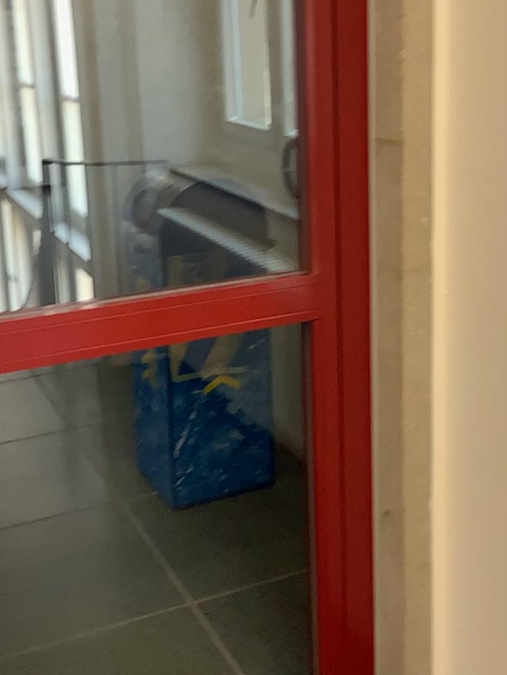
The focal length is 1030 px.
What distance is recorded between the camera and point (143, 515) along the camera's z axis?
11.2 feet

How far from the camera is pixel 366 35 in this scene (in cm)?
183

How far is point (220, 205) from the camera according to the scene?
327 centimetres

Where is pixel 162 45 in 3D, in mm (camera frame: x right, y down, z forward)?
(-382, -1219, 4237)

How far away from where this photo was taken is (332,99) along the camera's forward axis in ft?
6.06

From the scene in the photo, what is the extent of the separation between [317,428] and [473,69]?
0.76 m

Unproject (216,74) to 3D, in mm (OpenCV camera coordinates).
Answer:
(-157, -1086, 4197)

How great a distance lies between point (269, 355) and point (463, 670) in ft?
4.91

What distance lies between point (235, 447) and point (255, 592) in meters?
0.65

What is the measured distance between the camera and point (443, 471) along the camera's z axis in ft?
6.86

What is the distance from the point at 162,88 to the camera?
14.1ft

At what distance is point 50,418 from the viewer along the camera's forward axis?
4172mm

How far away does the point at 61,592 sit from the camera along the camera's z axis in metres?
2.99

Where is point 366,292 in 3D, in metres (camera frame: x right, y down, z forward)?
(0.22, -0.09, 1.99)

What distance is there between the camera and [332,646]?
7.29 feet
